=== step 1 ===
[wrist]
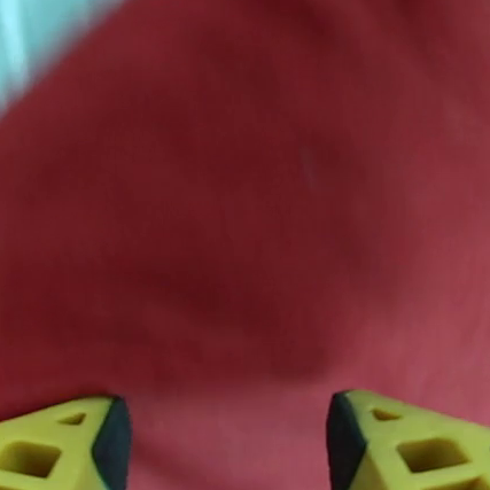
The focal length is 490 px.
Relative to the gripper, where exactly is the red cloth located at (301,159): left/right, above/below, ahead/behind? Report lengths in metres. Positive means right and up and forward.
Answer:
+0.012, +0.042, +0.031
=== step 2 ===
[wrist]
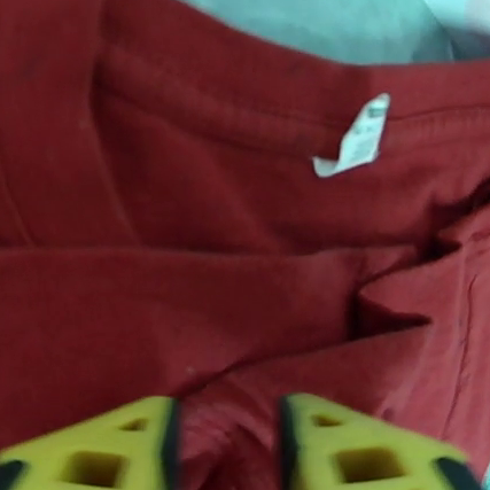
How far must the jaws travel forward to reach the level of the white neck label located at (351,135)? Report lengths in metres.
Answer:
0.064
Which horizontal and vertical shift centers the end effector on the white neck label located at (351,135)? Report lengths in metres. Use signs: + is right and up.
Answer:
+0.032, +0.034
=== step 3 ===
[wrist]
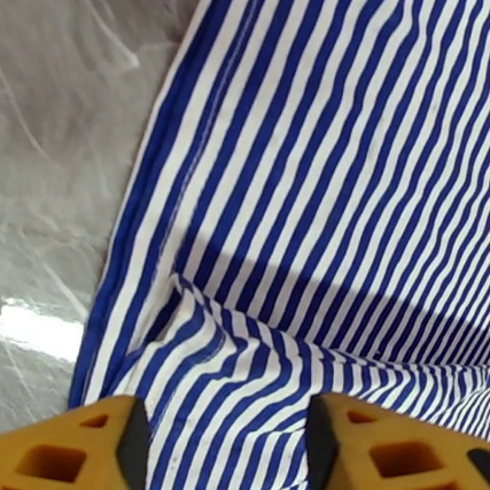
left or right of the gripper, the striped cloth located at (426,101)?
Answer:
right
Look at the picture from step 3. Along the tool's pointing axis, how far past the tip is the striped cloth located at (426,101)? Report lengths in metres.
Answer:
0.101
